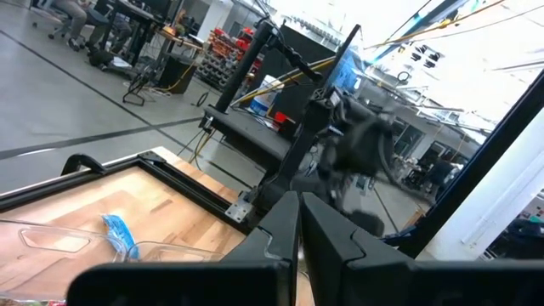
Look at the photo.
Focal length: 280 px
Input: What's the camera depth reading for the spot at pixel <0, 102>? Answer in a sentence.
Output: The spot at pixel <0, 102> sits about 2.09 m away.
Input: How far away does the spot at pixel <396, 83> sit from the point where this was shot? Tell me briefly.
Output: Depth: 4.55 m.
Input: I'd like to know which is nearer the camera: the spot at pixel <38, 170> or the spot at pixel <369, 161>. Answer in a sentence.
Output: The spot at pixel <369, 161> is closer to the camera.
